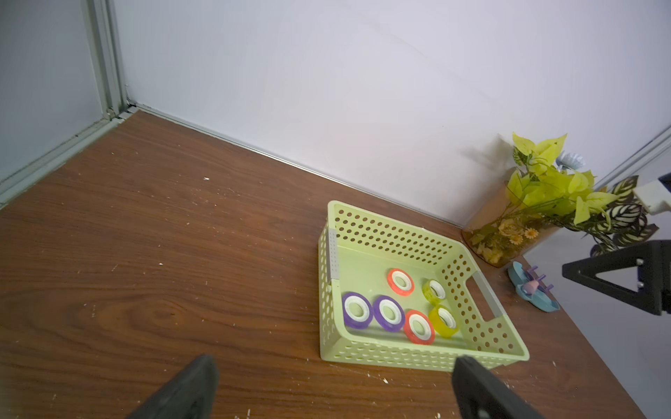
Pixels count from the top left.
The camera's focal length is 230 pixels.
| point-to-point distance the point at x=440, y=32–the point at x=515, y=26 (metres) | 0.142 |
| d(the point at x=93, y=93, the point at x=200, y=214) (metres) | 0.303 |
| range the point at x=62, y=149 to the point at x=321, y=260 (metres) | 0.405 |
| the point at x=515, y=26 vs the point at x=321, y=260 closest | point at x=321, y=260 |
